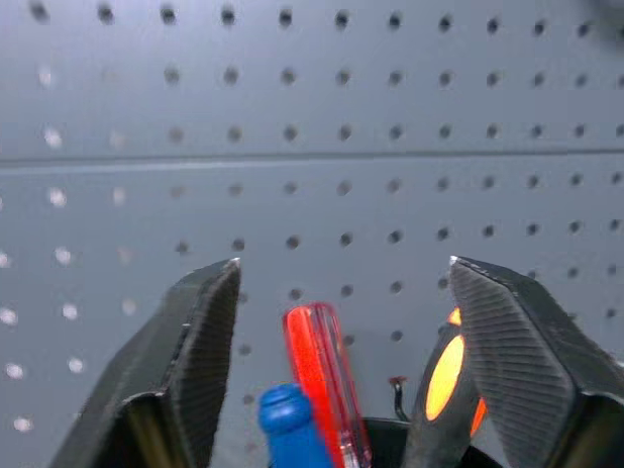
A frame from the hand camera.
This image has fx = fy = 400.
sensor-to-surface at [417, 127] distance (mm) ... 199
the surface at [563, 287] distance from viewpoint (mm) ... 223
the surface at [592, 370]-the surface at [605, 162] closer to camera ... surface at [592, 370]
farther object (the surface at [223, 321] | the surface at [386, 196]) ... surface at [386, 196]
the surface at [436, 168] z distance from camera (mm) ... 203
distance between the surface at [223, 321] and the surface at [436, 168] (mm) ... 152
